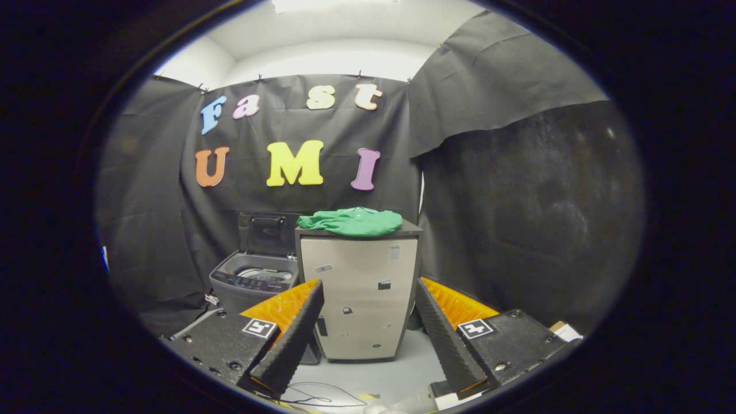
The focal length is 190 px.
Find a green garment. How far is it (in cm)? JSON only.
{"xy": [352, 222], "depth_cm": 56.8}
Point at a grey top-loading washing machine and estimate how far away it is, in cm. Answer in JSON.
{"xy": [253, 282], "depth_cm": 53.0}
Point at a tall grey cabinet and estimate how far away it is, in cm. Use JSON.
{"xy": [359, 299], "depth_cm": 55.4}
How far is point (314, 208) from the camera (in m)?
1.114
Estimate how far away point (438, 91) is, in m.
0.723
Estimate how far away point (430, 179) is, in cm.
106.3
